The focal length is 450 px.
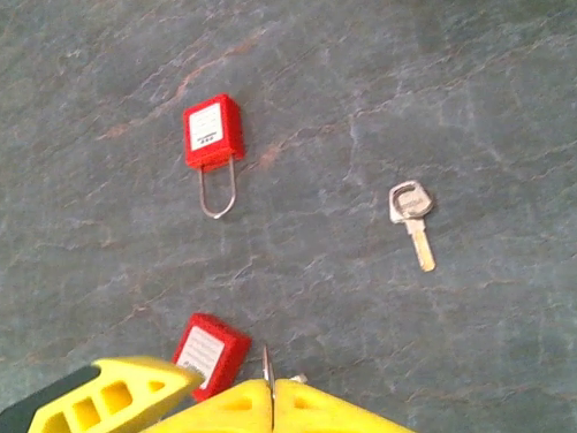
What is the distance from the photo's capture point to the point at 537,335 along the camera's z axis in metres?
0.217

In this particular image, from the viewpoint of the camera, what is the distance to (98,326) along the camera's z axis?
1.138 feet

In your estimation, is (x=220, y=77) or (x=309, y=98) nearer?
(x=309, y=98)

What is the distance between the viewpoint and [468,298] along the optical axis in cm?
23.5

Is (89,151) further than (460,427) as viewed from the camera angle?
Yes

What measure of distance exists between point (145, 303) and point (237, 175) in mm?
118

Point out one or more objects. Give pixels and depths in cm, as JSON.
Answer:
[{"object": "loose key", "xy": [409, 215], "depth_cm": 25.5}]

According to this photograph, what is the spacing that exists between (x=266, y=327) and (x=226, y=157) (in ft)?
0.400

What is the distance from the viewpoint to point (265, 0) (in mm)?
355

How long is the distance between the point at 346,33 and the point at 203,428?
295 millimetres

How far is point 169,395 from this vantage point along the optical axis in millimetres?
161

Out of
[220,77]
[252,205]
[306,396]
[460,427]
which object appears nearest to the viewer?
[306,396]

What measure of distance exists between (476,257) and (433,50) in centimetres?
13.1

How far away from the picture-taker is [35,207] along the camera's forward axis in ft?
1.386

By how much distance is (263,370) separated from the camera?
27.6 centimetres

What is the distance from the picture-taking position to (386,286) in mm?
255

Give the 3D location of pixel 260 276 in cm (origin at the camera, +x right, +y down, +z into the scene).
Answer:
(-1.8, 4.0, 29.3)

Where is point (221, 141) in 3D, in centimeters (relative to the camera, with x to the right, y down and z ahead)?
(-4.6, -5.2, 31.1)
